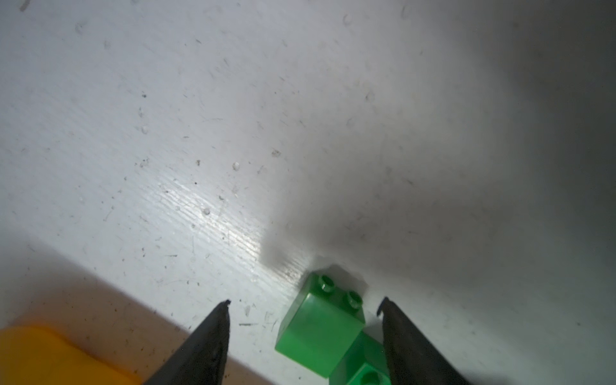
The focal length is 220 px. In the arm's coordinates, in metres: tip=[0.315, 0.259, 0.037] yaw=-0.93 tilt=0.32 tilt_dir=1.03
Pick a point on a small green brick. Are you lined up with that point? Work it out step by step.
Small green brick: at (319, 330)
Going straight down, the gripper lands at: (307, 297)
Offset right in the picture ≈ 0.006 m
Offset up in the picture ≈ -0.017 m
Picture right, in the arm's axes = (cos(yaw), sin(yaw)) = (cos(-0.93), sin(-0.93)) = (0.598, -0.802)
Picture up, in the arm's axes = (-sin(yaw), cos(yaw)) = (0.802, 0.598)
Move = offset right × picture right + offset up × picture up = 0.006 × (0.598, -0.802) + (-0.017) × (0.802, 0.598) = (-0.010, -0.015) m
New position = tip + move = (0.315, 0.259) + (-0.010, -0.015) = (0.305, 0.244) m
Distance to move = √((-0.010)² + (-0.015)²) = 0.018 m
Lined up (within 0.02 m)? 0.018 < 0.02, so yes
